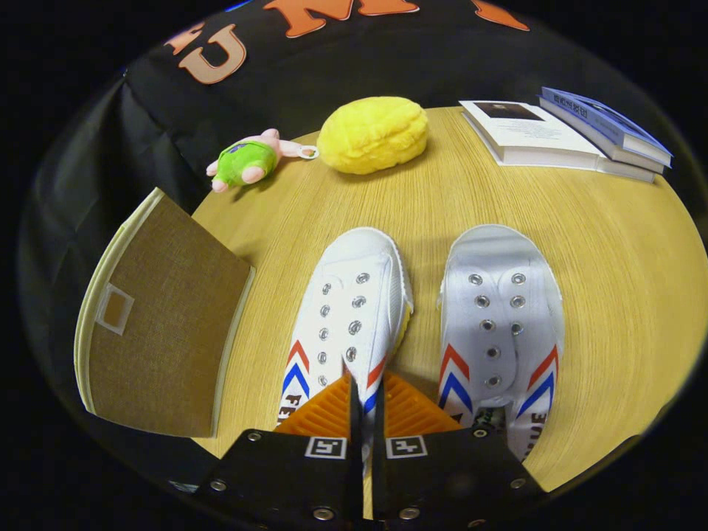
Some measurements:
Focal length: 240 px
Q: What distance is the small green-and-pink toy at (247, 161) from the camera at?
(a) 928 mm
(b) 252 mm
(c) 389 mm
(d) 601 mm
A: (c)
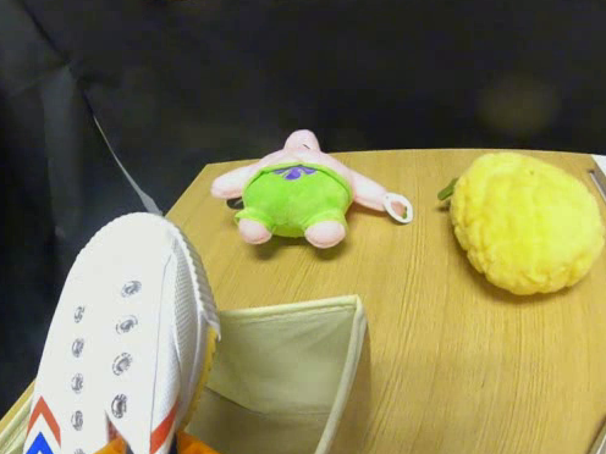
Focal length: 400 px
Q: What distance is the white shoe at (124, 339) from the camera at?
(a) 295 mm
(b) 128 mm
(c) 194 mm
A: (b)
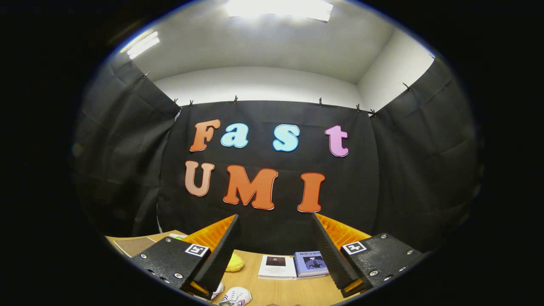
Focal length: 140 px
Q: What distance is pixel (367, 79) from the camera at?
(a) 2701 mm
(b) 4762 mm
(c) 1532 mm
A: (c)
